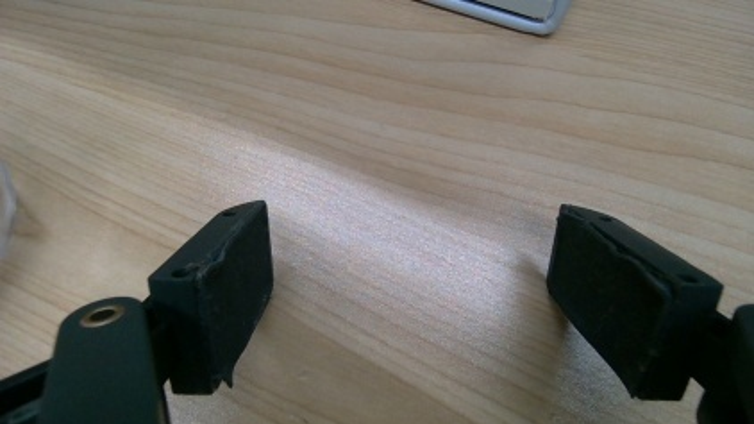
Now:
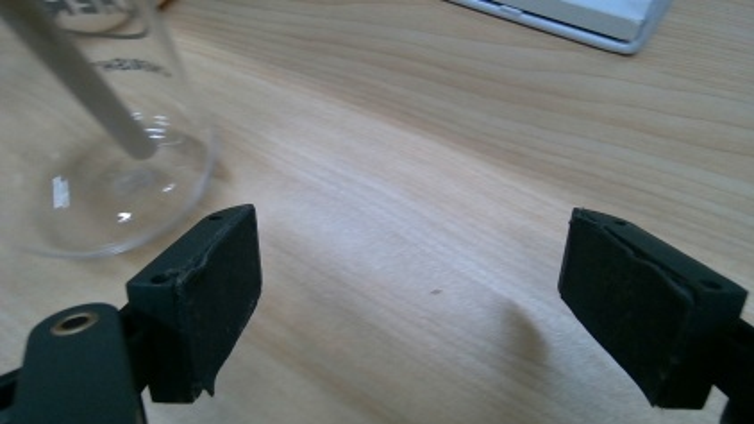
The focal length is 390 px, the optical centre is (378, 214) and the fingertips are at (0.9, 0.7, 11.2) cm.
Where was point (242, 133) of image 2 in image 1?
[67, 171]
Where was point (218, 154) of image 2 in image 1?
[32, 204]
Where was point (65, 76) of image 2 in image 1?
out of view
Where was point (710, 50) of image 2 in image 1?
[632, 26]
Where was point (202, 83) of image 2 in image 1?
[21, 102]
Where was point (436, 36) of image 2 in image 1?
[322, 23]
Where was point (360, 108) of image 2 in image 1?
[222, 125]
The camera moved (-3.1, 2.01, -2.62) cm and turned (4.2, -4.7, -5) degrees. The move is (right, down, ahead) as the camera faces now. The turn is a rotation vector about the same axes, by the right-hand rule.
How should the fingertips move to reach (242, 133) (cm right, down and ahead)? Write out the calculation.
Match in image 1: (67, 171)
Lens distortion: small
Without the rotation = (67, 171) rotated by (-4.2, 4.7, 5) degrees = (122, 178)
Shift in x = 122 - 242 = -120 px
Pixels from centre = 122 - 378 = -256 px
Depth = (focal length × move right - pixels from centre × move ahead) / shift = (390 × (-3.1) - (-256) × (-2.62)) / (-120) = (-1209 - 670.72) / (-120) = -1879.72 / (-120) = 15.7 cm
Right of the camera = (x - centre x) × depth / focal length = (242 - 378) × 15.7 / 390 = -5.5 cm
Down from the camera = (y - centre y) × depth / focal length = (133 - 214) × 15.7 / 390 = -3.3 cm
From the fingertips = (right, down, depth) - fingertips = (-5.5, -3.3, 15.7) - (0.9, 0.7, 11.2) = (-6.4, -4.0, 4.5) cm
Is that point where the fingertips would close? no
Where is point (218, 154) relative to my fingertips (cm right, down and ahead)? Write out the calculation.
Match in image 1: (32, 204)
Lens distortion: small
Without the rotation = (32, 204) rotated by (-4.2, 4.7, 5) degrees = (87, 206)
Shift in x = 87 - 218 = -131 px
Pixels from centre = 87 - 378 = -291 px
Depth = (focal length × move right - pixels from centre × move ahead) / shift = (390 × (-3.1) - (-291) × (-2.62)) / (-131) = (-1209 - 762.42) / (-131) = -1971.42 / (-131) = 15.0 cm
Right of the camera = (x - centre x) × depth / focal length = (218 - 378) × 15.0 / 390 = -6.2 cm
Down from the camera = (y - centre y) × depth / focal length = (154 - 214) × 15.0 / 390 = -2.3 cm
From the fingertips = (right, down, depth) - fingertips = (-6.2, -2.3, 15.0) - (0.9, 0.7, 11.2) = (-7.1, -3.0, 3.8) cm
Is that point where the fingertips would close? no
